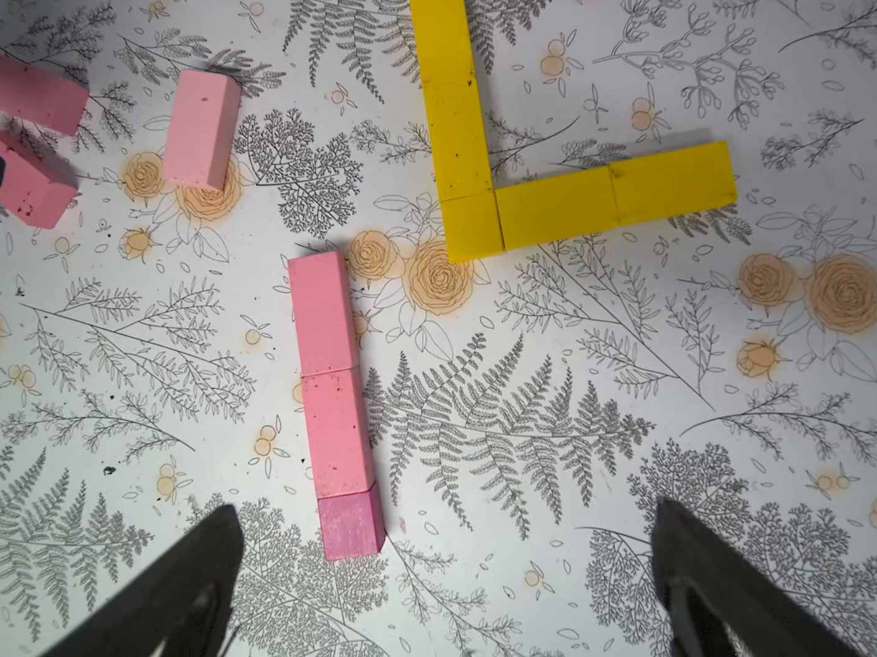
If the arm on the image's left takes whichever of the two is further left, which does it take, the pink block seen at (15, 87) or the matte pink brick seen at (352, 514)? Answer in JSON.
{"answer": "the pink block"}
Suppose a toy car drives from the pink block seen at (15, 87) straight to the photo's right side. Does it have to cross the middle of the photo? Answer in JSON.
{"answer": "yes"}
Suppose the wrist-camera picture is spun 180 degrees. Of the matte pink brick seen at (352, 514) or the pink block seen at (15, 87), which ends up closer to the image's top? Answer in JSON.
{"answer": "the matte pink brick"}
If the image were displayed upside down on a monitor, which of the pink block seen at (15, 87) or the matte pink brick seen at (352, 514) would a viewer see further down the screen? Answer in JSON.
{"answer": "the pink block"}
